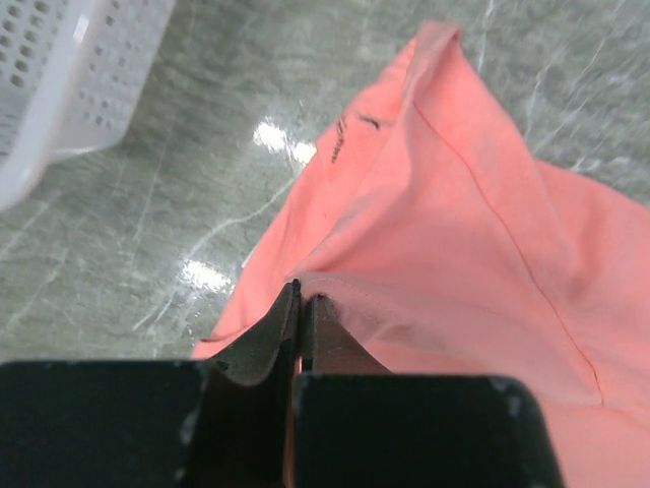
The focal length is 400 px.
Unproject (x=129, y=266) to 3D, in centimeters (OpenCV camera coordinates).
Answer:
(-12.7, 1.3, 25.8)

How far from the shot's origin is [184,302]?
25.7 centimetres

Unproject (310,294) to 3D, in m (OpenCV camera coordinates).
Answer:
(-0.004, 0.016, 0.132)

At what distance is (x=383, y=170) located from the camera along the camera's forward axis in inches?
8.29

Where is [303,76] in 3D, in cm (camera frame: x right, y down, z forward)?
(-1.2, -10.1, 23.5)

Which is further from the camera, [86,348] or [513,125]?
[86,348]

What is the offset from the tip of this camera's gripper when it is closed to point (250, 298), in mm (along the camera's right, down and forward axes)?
(-38, 13, 91)

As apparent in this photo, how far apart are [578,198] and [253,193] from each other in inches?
7.38

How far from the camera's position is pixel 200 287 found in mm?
255

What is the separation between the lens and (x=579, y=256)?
8.69 inches

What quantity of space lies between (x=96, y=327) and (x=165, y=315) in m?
0.050

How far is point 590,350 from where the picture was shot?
8.87 inches

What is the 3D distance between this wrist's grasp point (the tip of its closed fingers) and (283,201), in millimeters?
106

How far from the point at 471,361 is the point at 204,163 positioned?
197mm

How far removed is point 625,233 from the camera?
0.218m

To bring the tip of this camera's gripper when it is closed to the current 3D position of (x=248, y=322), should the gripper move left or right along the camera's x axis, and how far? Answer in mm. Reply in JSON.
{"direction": "left", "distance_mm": 40}

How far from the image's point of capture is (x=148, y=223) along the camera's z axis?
25.4 centimetres

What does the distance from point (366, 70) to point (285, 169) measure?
7.4 centimetres

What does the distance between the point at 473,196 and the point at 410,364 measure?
101 mm

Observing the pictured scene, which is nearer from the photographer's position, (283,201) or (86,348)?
(283,201)

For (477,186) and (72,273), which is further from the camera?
(72,273)

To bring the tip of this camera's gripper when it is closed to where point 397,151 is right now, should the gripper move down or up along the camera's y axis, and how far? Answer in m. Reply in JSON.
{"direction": "up", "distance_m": 0.067}

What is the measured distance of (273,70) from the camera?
236 millimetres

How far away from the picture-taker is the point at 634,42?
21.5cm

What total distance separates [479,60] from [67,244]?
28.1 centimetres
